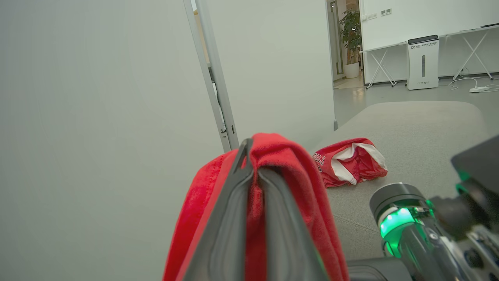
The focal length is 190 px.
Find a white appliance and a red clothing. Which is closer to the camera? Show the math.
White appliance: pixel (422, 46), depth ≈ 259.1 cm
Red clothing: pixel (276, 152), depth ≈ 8.1 cm
Depths: 8.1 < 259.1
Closer: red clothing
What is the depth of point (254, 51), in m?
0.843
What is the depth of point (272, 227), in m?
0.063
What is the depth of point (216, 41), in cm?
71.1
